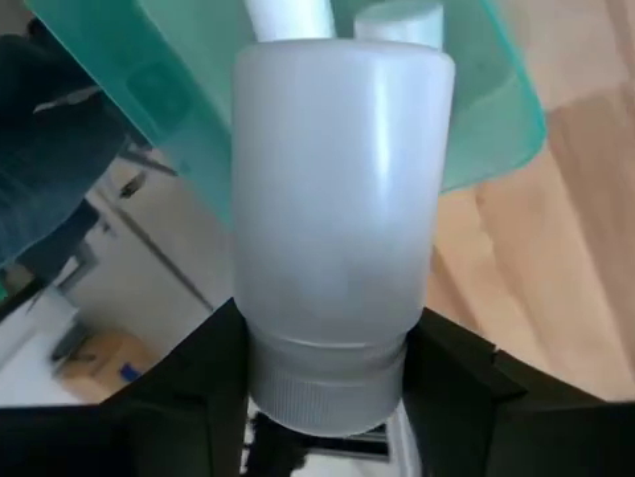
Measured from the camera, the farther of the white pill bottle at pixel x=341, y=199 and the spot at x=470, y=66 is the spot at x=470, y=66.
The actual distance between the white pill bottle at pixel x=341, y=199 and the spot at x=376, y=354 is close to 3.1cm.
The depth of the spot at x=492, y=122 is 19.2cm.
As for the spot at x=532, y=166 and the spot at x=376, y=354, the farther away is the spot at x=532, y=166.
Ranking the spot at x=582, y=330 and the spot at x=12, y=357 by depth, the farther comes out as the spot at x=12, y=357.
In camera coordinates, the spot at x=252, y=190 has a depth of 7.8cm.
In the real scene, the spot at x=532, y=166 and the spot at x=12, y=357 are separated by 297.8cm, point to point.
